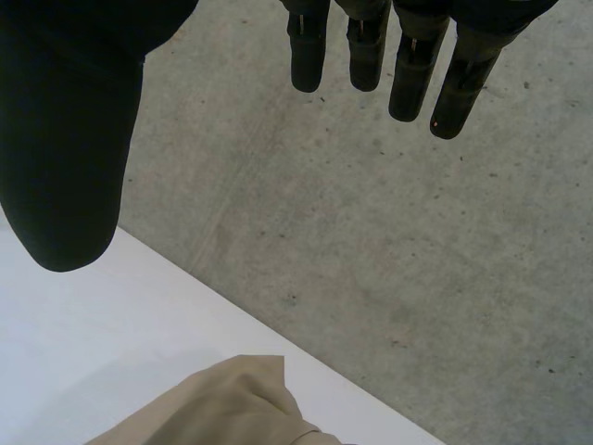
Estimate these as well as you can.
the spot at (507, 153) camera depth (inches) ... 24
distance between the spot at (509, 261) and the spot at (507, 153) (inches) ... 7
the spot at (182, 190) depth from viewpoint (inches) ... 29
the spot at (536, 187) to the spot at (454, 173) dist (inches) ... 5
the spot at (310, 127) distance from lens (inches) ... 27
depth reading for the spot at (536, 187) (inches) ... 23
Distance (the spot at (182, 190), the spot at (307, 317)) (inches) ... 14
